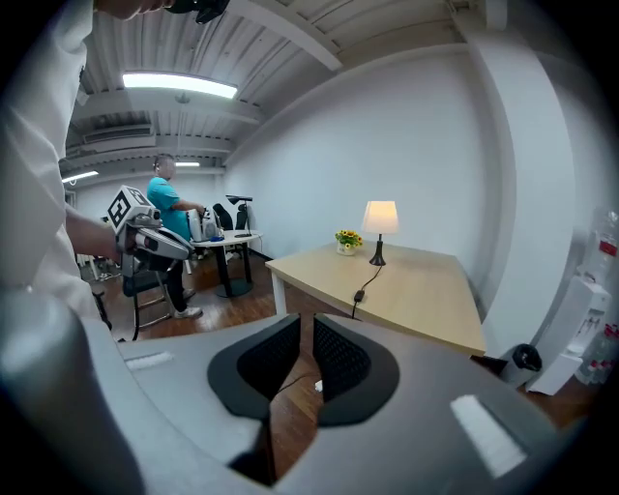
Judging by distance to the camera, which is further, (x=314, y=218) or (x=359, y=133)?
(x=314, y=218)

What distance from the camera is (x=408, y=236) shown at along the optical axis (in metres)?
1.012

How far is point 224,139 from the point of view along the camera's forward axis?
3.071m

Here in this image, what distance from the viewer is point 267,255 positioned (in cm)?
256.5

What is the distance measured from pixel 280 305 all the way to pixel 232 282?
1315mm

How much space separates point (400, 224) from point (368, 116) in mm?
1031

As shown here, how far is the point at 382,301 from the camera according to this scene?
428mm

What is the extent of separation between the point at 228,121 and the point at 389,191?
3.425 meters

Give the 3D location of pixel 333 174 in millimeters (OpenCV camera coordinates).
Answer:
(243, -698, 1407)

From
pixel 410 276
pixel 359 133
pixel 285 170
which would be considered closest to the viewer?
pixel 410 276

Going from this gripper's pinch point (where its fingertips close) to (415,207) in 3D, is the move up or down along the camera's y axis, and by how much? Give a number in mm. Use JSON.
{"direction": "up", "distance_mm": 319}

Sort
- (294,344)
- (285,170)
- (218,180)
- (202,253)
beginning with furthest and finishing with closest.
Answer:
(218,180) → (202,253) → (285,170) → (294,344)

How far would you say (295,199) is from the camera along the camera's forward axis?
1.847 meters

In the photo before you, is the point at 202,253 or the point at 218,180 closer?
the point at 202,253

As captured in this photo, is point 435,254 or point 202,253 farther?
point 202,253

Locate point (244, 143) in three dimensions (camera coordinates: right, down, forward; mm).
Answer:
(-1449, -2200, 2720)

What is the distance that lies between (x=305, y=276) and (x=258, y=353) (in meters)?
0.578

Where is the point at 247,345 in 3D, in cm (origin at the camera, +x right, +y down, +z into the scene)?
(-3.2, 5.3, 6.2)

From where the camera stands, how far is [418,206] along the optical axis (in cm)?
93.0

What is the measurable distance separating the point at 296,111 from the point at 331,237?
1.803 metres

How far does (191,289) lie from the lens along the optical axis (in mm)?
1547

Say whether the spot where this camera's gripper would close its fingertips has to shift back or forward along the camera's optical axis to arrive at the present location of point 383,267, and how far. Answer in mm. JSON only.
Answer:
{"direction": "forward", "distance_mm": 587}

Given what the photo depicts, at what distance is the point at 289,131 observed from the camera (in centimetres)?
175.2

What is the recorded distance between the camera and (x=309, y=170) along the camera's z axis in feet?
5.303

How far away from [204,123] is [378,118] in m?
3.413

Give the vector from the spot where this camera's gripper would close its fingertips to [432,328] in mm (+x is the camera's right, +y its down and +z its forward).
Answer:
(328, 170, 173)

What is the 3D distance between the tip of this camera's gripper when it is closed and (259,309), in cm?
147.9
